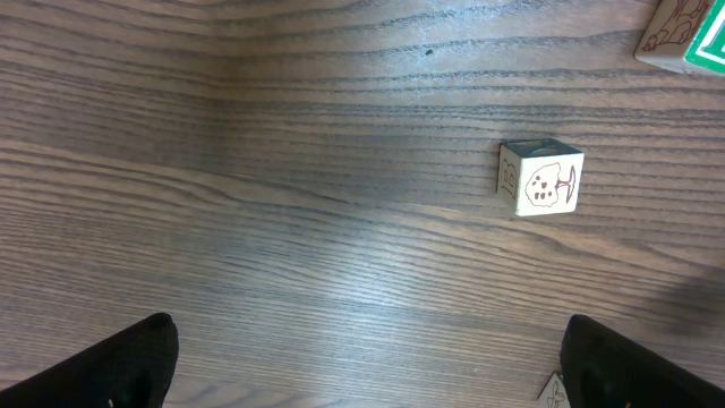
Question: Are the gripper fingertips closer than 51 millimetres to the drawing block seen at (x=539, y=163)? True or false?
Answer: False.

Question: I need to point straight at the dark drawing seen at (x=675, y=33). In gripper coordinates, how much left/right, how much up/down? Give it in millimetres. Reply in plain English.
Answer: Aligning the claw with the dark drawing seen at (x=675, y=33) in the gripper's frame takes 138 millimetres right and 69 millimetres up.

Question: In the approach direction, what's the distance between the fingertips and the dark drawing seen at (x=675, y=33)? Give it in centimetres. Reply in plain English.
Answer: To be level with the dark drawing seen at (x=675, y=33), the gripper must still advance 10.7 centimetres.

